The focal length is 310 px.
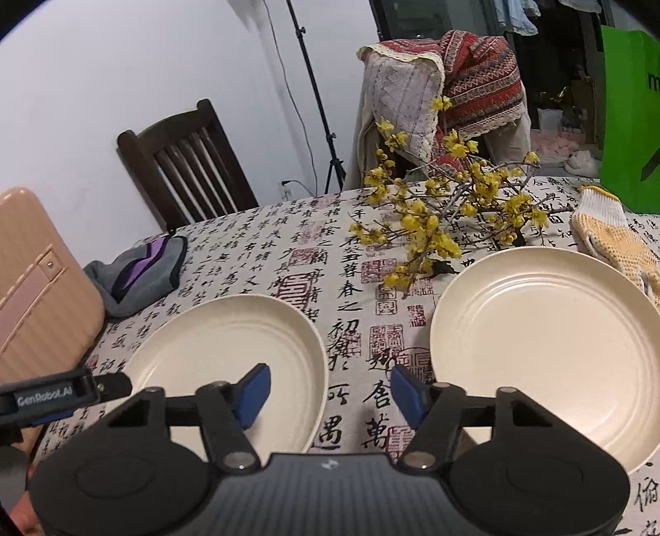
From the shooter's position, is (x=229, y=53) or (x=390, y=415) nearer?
(x=390, y=415)

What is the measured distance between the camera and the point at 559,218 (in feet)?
0.959

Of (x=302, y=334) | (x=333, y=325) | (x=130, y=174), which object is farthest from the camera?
(x=130, y=174)

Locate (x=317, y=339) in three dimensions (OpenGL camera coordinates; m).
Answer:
(-0.009, -0.029, -0.210)

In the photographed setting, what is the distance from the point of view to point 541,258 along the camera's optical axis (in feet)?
0.720

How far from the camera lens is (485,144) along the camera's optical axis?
86.7 centimetres

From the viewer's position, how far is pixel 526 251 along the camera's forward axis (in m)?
0.223

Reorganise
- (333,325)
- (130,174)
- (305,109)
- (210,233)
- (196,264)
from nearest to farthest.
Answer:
(333,325) → (196,264) → (210,233) → (130,174) → (305,109)

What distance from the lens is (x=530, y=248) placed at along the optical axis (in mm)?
222

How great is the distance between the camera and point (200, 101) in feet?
2.540

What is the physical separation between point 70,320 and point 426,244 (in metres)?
0.417

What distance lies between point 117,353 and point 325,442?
0.934ft

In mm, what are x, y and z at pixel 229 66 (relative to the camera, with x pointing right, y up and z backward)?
(-426, 963, -957)

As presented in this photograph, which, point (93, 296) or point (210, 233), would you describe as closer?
point (93, 296)

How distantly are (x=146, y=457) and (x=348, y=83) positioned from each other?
1.679 m

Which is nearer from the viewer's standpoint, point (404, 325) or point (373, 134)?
point (404, 325)

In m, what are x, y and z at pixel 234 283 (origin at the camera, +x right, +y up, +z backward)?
(-0.113, 0.016, -0.344)

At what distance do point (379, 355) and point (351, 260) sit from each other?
12.8cm

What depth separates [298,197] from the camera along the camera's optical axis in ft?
4.985

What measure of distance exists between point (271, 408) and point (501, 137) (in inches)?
40.78

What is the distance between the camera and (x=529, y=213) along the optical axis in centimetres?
25.7

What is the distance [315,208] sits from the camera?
44.3cm

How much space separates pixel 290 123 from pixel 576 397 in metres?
1.754
